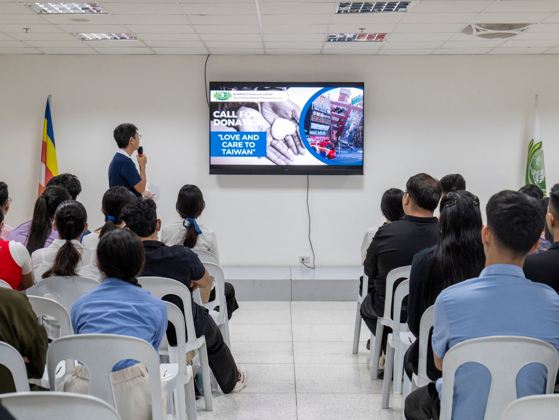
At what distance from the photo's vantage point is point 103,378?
55.6 inches

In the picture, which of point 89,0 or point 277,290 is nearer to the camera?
point 89,0

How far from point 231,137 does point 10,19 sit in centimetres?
239

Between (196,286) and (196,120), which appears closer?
(196,286)

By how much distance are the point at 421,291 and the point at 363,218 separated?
3.56 m

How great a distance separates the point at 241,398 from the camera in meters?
2.69

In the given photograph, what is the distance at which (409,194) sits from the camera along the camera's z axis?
260 cm

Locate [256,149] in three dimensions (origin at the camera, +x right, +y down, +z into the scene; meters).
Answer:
(-0.27, -0.71, 5.27)

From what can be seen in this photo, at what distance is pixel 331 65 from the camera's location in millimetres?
5289

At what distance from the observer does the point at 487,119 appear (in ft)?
17.5

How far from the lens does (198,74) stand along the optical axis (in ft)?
17.4

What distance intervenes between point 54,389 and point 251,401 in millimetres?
1393

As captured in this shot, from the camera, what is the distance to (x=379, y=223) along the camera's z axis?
5484mm

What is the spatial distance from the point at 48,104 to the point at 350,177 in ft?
12.1

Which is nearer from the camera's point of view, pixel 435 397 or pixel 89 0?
pixel 435 397

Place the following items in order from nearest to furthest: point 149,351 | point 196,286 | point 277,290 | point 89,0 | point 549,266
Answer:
point 149,351 → point 549,266 → point 196,286 → point 89,0 → point 277,290

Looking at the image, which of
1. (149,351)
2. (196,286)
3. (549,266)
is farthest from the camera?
(196,286)

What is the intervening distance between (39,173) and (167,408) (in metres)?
4.51

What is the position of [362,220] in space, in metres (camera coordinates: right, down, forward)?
(1.02, 0.13, 5.48)

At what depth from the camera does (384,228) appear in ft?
8.57

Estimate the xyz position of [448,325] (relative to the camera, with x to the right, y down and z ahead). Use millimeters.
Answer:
(514, 350, 1361)

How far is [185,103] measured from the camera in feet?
17.5

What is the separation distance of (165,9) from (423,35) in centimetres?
252
